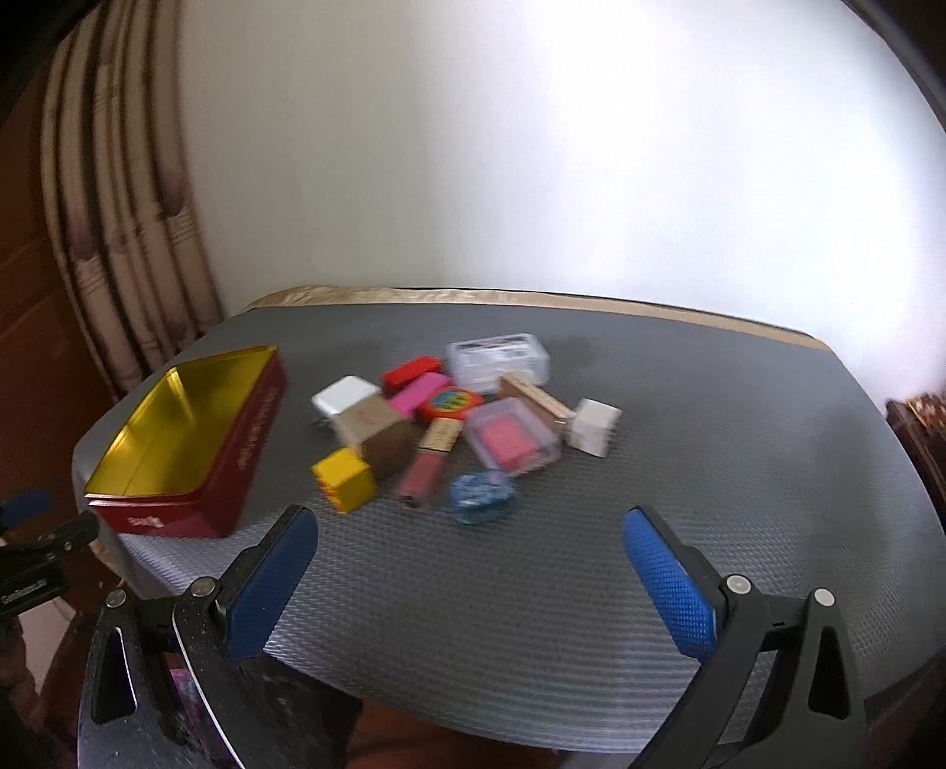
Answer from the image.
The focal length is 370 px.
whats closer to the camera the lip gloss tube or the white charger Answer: The lip gloss tube.
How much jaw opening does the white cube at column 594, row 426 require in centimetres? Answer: 3.6 centimetres or so.
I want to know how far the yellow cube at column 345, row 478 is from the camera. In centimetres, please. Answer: I'd say 22.8 centimetres.
